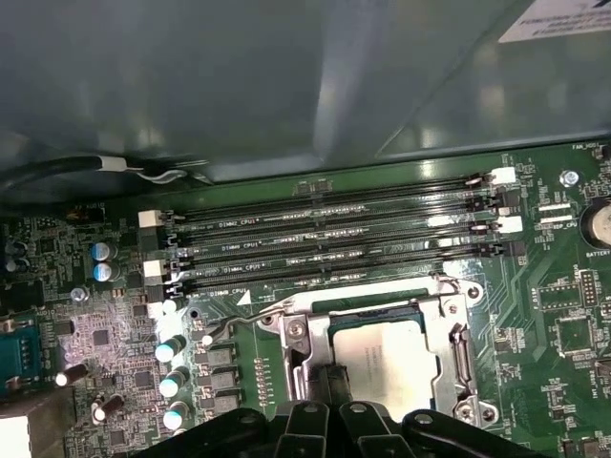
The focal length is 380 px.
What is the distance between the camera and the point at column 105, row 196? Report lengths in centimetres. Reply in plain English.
The camera is 17.1 cm from the point at column 105, row 196.
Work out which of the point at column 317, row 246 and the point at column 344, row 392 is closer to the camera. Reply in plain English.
The point at column 344, row 392 is closer to the camera.
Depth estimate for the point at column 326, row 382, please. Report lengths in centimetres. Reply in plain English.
Maybe 15.0 cm.
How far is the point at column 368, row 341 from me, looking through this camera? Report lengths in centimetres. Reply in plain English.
The depth is 16.4 cm.
